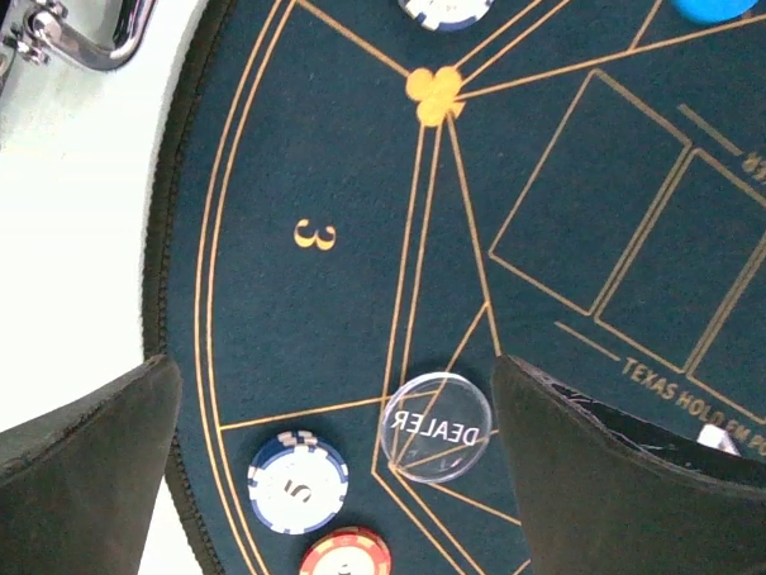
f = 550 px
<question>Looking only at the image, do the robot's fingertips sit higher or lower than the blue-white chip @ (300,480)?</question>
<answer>higher</answer>
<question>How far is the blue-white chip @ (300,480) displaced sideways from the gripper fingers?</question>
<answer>1.4 cm to the left</answer>
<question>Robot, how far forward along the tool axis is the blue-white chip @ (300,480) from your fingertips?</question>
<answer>approx. 0.6 cm</answer>
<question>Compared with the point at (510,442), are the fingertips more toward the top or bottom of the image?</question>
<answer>top</answer>
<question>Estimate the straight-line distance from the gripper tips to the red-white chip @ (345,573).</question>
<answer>approx. 13.7 cm</answer>
